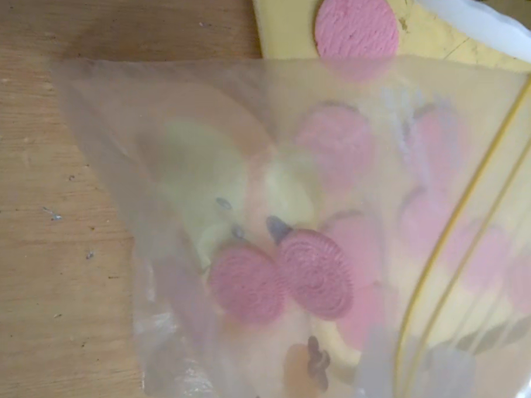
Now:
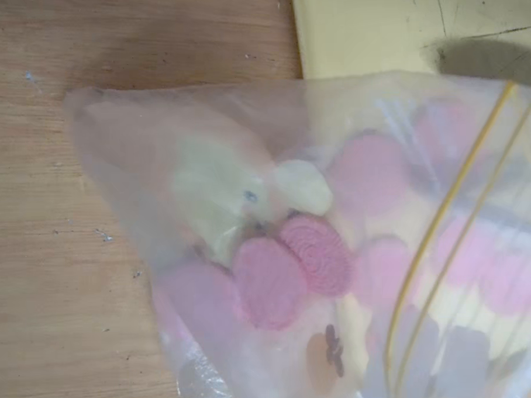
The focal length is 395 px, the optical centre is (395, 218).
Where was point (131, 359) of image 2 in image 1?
[87, 346]
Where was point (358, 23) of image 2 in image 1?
out of view
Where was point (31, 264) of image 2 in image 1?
out of view
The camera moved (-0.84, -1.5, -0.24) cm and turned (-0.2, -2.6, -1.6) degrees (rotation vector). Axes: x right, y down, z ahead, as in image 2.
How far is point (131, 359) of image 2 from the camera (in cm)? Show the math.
In image 1: (87, 346)
Lens distortion: small, but non-square pixels can throw off triangulation
Estimated depth ≈ 21.2 cm
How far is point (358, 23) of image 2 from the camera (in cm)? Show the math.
In image 1: out of view, so can't triangulate
Estimated depth ≈ 19.8 cm
